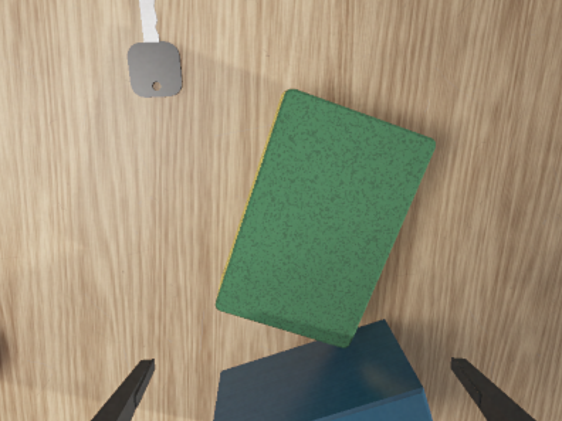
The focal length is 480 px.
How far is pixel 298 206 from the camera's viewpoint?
8.07 inches

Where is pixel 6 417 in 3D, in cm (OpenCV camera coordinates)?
(-15.6, 11.8, 26.1)

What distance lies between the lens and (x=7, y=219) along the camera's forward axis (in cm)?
23.7

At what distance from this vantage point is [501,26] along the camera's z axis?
22.8 cm

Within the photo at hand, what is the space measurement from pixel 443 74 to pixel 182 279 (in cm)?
16.0

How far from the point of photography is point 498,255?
25.1 centimetres

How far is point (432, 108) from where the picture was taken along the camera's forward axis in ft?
0.768

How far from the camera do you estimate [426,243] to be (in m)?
0.248

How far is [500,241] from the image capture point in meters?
0.250

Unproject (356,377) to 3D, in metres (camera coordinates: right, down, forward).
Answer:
(0.034, 0.076, 0.212)

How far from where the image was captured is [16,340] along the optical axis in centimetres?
25.1

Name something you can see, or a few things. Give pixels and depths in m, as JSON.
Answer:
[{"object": "key", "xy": [153, 51], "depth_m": 0.221}, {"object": "sponge", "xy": [321, 217], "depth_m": 0.207}]
